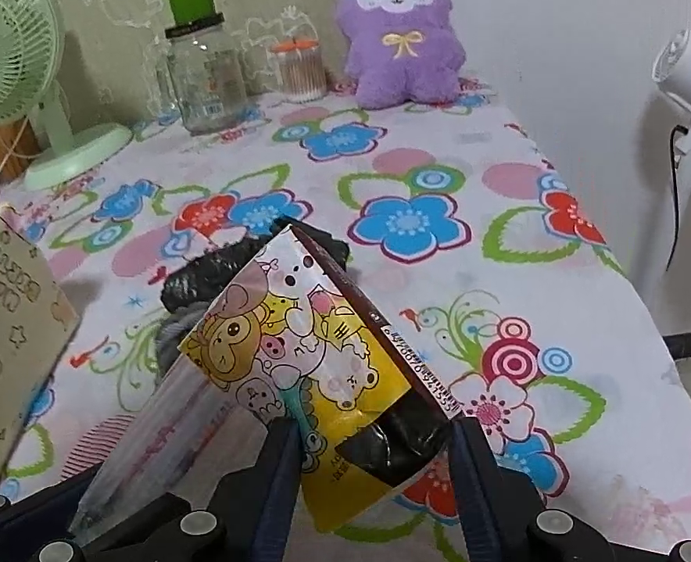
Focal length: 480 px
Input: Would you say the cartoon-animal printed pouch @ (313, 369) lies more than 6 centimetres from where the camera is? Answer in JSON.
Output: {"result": true}
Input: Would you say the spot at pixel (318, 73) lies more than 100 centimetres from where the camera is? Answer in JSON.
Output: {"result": false}
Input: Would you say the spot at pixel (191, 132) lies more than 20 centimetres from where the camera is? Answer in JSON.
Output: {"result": true}
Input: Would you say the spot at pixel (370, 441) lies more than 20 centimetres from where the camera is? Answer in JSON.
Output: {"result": false}
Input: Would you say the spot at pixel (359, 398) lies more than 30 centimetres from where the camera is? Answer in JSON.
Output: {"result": false}
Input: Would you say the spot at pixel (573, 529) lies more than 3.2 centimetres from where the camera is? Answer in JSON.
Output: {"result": true}
